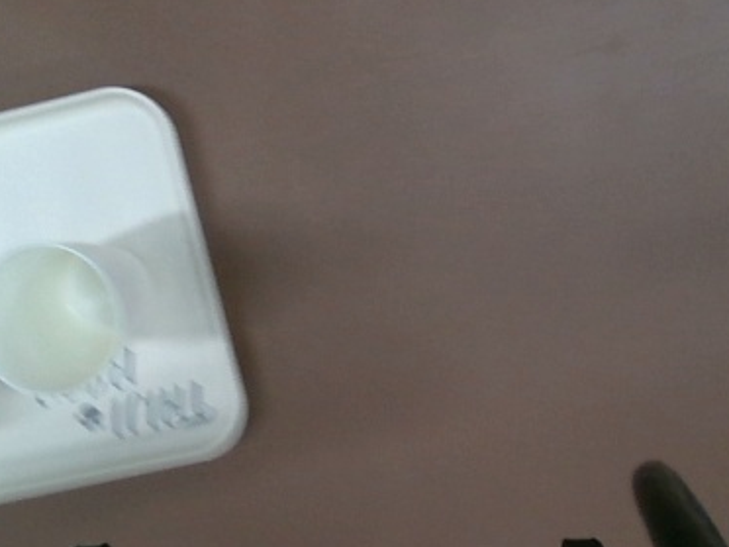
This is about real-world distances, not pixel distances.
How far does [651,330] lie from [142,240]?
30.3 cm

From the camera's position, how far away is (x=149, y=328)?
1.485ft

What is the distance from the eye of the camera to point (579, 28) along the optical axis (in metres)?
0.418

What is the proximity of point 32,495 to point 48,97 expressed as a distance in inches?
9.58

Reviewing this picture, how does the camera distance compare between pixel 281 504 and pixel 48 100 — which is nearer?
pixel 48 100

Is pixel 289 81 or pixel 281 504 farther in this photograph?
pixel 281 504

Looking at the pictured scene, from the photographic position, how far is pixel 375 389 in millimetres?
455

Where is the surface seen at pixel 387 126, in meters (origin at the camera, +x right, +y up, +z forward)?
(0.013, 0.083, 0.431)

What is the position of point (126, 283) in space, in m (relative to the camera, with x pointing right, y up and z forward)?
(-0.139, -0.006, 0.447)

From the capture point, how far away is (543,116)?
426 mm

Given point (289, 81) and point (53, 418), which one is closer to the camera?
point (289, 81)

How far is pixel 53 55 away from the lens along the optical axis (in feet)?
1.424

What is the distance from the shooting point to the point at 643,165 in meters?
0.427

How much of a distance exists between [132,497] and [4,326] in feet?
0.434

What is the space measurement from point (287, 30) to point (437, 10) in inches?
3.35

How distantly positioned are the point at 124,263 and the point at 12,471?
151mm

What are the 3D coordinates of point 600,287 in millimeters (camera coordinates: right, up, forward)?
(138, -8, 439)

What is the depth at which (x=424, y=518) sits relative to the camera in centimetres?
46.5

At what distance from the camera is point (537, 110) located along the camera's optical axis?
426mm

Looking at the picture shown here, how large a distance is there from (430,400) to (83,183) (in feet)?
0.784

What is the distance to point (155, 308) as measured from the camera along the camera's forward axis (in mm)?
451
